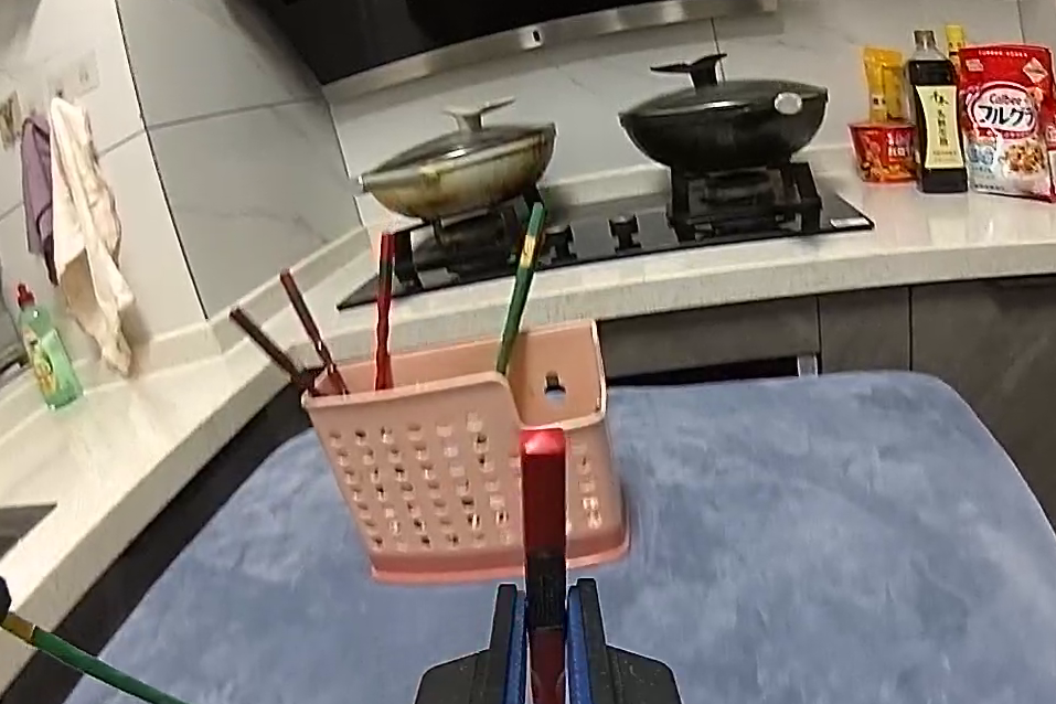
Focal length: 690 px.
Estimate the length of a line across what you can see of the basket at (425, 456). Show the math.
Physical size ≈ 15.9 cm
Opposite edges: (446, 345), (483, 579)
Size in pixels = √((483 − 446)² + (579 − 345)²) = 237 px
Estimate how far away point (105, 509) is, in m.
0.548
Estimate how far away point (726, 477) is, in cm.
49.9
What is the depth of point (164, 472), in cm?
62.3
